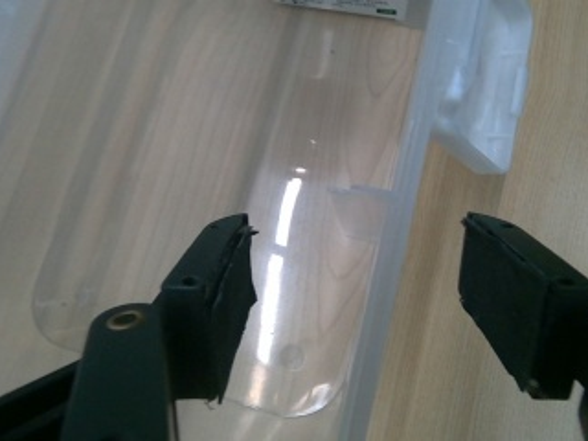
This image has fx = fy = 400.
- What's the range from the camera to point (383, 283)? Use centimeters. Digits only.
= 19
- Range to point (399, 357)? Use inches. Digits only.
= 7
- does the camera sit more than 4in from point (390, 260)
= Yes.
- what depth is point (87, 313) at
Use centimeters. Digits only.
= 22
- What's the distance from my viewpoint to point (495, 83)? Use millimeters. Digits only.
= 147
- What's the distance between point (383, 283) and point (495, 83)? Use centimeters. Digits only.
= 10
